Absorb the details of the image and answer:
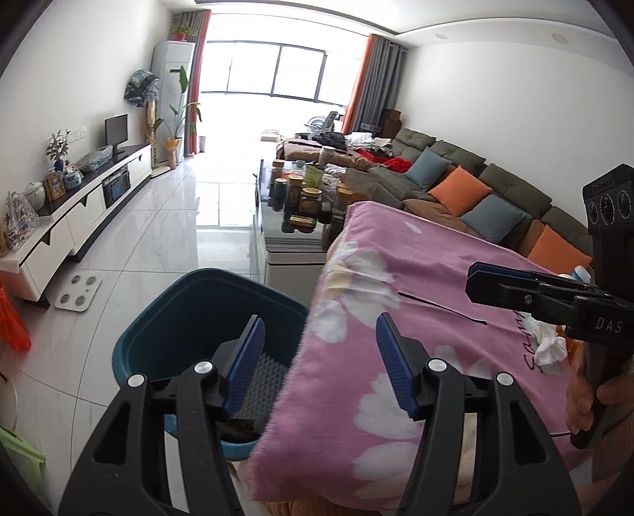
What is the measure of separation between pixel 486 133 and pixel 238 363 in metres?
2.649

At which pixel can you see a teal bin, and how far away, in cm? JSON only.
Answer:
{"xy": [170, 317], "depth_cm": 24.5}

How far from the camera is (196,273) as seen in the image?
0.278 m

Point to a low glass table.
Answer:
(285, 237)

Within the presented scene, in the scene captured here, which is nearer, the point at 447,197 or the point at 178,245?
the point at 178,245

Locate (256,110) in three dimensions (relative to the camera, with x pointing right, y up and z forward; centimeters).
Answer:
(-123.7, 284.5, 403.3)

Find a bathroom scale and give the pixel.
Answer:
(77,292)

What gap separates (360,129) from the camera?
3.225 metres

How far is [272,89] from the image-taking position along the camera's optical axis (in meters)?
3.934

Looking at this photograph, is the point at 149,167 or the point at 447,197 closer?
the point at 447,197

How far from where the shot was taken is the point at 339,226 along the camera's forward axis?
1069 millimetres

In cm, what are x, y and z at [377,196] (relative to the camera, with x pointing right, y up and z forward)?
(52.0, 54.1, 213.1)

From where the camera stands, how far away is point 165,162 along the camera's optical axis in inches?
97.25

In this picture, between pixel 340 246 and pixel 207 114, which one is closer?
pixel 340 246

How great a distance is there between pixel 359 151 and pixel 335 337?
2.858 metres

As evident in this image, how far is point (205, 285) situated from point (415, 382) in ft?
0.921

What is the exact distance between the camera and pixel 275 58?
3509 mm

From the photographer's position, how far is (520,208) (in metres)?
1.305

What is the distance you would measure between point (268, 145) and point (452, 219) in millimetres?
3658

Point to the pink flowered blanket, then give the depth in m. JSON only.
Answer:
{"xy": [428, 293], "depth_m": 0.261}

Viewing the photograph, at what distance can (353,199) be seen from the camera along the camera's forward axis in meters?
1.124
